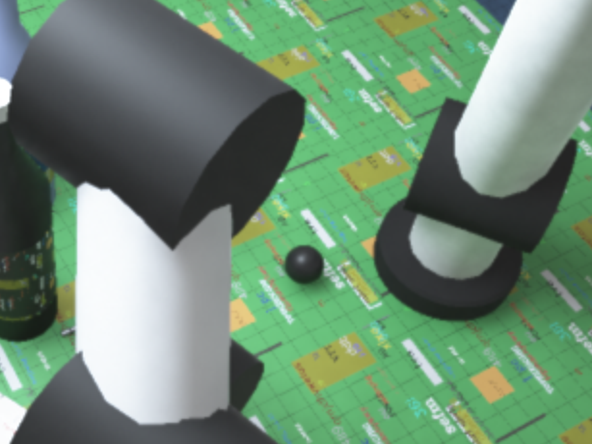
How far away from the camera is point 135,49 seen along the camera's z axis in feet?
1.520

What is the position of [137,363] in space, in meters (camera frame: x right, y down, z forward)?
(-0.075, 0.068, 0.467)

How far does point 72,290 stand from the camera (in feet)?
3.151

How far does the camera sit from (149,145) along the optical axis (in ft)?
1.479

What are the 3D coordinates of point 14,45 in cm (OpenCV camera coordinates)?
(-24.1, -15.3, 83.2)

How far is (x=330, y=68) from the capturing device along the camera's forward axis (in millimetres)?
1203

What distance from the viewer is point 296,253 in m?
0.987

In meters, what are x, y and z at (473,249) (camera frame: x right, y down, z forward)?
(0.164, 0.027, 0.964)

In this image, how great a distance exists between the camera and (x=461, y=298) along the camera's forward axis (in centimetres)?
98.9

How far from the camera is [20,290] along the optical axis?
84.6 cm

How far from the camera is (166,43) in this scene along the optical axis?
0.469m

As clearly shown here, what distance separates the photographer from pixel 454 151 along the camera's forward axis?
89.1cm
